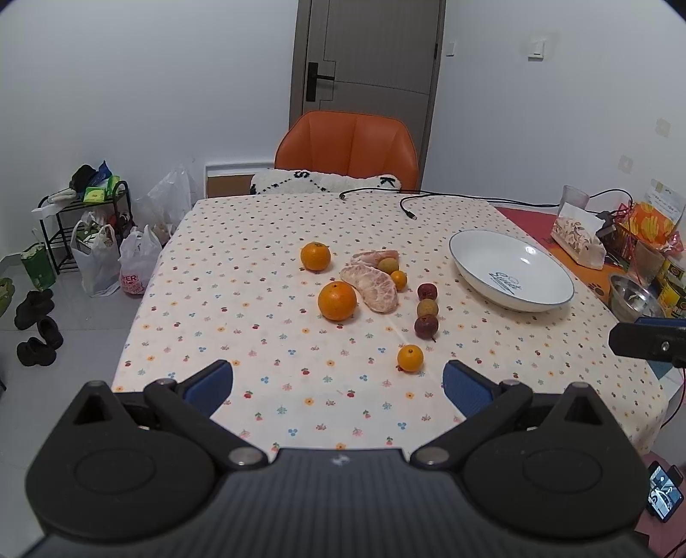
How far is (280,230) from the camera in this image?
0.51m

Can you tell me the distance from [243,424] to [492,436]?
0.690ft

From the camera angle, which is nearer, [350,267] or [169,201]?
[350,267]

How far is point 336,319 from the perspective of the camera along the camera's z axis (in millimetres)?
335

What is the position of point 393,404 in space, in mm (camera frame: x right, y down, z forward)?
(46, 101, 259)

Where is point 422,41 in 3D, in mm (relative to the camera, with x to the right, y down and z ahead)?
(499, -1486, 1463)

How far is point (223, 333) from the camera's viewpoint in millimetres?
309

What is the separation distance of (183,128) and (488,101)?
5.341 ft

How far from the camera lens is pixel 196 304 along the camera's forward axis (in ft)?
1.12

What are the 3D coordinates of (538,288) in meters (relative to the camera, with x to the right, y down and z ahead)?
(0.306, 0.003, 0.423)

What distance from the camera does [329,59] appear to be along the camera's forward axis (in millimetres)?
1451

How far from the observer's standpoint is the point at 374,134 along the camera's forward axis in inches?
39.08

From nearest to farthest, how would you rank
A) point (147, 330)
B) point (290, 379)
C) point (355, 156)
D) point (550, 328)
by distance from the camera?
point (290, 379) < point (147, 330) < point (550, 328) < point (355, 156)

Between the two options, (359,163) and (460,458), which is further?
(359,163)

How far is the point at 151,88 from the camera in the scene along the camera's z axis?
128.3 cm

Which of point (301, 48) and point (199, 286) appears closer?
point (199, 286)

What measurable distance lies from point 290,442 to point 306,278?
0.738 ft

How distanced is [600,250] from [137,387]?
81.3 cm

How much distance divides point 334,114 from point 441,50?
3.864 feet

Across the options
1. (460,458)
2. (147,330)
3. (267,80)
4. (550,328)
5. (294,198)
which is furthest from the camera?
(267,80)

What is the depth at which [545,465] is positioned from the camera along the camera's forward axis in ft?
0.16

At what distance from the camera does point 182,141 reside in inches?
59.90

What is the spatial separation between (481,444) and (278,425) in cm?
20.1
